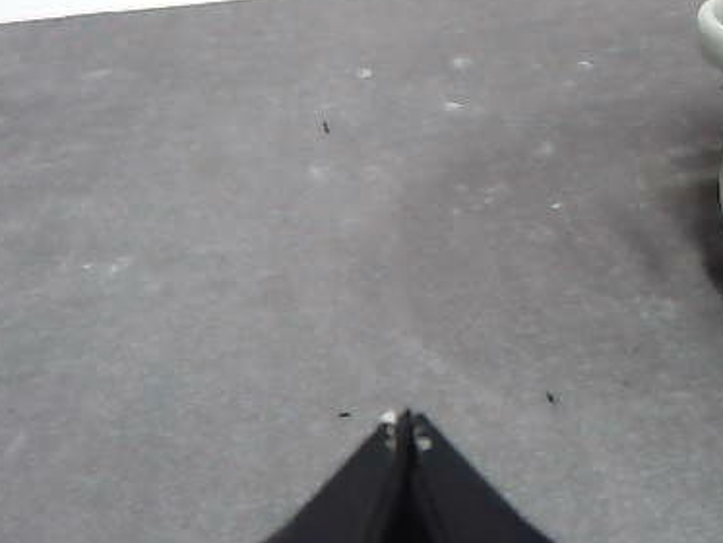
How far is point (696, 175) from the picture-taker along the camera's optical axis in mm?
423

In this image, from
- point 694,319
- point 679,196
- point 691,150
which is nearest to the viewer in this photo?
point 694,319

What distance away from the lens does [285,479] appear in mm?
287

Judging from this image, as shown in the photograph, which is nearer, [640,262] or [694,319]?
[694,319]

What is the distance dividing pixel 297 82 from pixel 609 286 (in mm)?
286

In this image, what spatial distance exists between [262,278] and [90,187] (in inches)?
5.58

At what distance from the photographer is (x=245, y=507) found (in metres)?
0.280

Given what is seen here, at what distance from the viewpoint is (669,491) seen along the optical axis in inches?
10.48

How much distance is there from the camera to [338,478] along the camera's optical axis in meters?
0.108

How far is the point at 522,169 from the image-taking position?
0.446 meters

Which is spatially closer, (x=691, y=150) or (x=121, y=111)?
(x=691, y=150)

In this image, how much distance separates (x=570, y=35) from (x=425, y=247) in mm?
276

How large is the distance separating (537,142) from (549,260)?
0.376 feet

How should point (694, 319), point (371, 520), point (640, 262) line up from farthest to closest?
point (640, 262) > point (694, 319) > point (371, 520)

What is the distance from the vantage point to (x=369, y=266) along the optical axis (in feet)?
1.265

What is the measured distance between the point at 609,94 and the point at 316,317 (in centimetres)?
25.5

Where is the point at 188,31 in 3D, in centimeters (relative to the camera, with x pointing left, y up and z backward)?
(13.0, 18.1, -67.2)

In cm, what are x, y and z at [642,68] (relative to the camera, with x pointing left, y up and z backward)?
(-17.3, 12.5, -53.6)

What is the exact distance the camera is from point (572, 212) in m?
0.407

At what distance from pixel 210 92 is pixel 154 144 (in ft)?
0.247

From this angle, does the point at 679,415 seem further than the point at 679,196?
No

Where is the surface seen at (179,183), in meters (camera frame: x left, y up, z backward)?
(0.096, 0.046, -0.468)

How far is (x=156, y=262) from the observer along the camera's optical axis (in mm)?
403
